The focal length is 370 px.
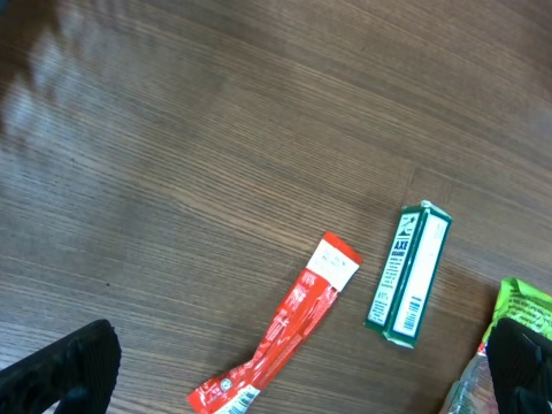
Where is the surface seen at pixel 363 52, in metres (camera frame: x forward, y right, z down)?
(0.299, 0.072, -0.126)

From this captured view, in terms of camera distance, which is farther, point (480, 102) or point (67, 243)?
point (480, 102)

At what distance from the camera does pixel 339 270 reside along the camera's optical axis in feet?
0.87

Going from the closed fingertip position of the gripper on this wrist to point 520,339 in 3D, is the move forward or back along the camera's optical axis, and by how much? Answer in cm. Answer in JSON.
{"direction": "back", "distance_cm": 1.7}

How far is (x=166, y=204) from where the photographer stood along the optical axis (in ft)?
0.84

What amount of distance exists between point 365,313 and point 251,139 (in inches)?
6.04

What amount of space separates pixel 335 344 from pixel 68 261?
0.19 metres

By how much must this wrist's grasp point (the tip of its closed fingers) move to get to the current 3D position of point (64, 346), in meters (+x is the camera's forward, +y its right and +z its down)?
(-0.014, -0.050, -0.005)

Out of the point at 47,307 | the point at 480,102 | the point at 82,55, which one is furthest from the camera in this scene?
the point at 480,102

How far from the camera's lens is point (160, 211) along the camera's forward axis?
0.839ft

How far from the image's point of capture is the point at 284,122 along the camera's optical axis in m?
0.28

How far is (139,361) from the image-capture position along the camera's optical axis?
243mm

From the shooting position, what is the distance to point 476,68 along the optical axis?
12.59 inches

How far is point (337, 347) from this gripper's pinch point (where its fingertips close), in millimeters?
189

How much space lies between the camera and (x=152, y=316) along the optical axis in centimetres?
24.7

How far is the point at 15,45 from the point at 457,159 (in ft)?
1.08

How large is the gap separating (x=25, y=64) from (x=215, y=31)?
12.5cm

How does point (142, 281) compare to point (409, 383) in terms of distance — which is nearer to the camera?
point (142, 281)

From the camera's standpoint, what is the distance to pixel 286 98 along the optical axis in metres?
0.28

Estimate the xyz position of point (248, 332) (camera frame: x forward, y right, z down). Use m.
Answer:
(0.257, -0.018, 0.086)

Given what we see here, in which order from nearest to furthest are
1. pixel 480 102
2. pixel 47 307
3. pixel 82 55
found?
pixel 47 307, pixel 82 55, pixel 480 102

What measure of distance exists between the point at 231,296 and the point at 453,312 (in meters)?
0.18

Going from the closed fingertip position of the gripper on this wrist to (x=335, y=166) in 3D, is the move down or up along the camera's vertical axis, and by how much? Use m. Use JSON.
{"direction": "up", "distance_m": 0.065}

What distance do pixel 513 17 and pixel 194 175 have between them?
0.33 meters

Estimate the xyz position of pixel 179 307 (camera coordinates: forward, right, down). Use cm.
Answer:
(25.1, -6.2, 6.6)

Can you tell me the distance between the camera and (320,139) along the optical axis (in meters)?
0.28

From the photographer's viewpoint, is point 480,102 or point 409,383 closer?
point 409,383
